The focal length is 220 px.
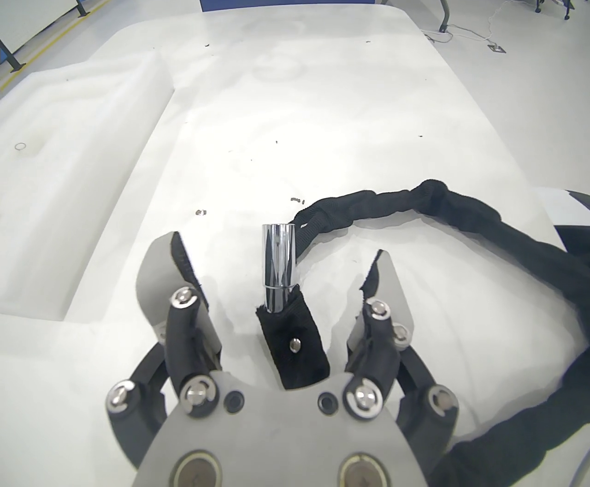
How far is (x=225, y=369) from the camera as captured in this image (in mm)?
125

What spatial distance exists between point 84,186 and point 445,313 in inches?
10.75

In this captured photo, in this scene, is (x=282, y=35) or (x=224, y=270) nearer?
(x=224, y=270)

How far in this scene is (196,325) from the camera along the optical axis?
7.9cm

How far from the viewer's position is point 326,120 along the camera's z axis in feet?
0.76

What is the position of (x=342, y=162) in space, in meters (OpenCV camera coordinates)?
(0.055, -0.078, 0.201)

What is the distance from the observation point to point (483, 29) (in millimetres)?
1783

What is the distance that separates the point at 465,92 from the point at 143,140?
0.38 m

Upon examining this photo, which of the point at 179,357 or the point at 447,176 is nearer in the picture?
the point at 179,357

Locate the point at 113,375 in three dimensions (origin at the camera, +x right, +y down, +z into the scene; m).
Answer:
(-0.102, 0.077, 0.126)

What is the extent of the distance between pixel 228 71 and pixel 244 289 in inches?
12.38

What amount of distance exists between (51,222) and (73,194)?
27 millimetres

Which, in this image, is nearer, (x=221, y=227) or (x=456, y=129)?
(x=221, y=227)

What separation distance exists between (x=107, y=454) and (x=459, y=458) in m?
0.18

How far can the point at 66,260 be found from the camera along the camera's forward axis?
5.91 inches

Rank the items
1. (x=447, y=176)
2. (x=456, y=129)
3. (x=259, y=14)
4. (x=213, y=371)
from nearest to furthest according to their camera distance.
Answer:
(x=213, y=371)
(x=447, y=176)
(x=456, y=129)
(x=259, y=14)

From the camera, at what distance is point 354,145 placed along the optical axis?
8.30 inches

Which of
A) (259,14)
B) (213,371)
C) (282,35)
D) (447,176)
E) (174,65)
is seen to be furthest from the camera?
(259,14)

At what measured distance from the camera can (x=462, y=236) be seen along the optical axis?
0.518ft

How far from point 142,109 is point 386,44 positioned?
0.36m

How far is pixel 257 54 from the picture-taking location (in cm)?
31.7

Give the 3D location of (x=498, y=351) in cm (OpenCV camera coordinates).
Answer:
(12.7, 6.1, 12.0)

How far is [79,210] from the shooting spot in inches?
6.34
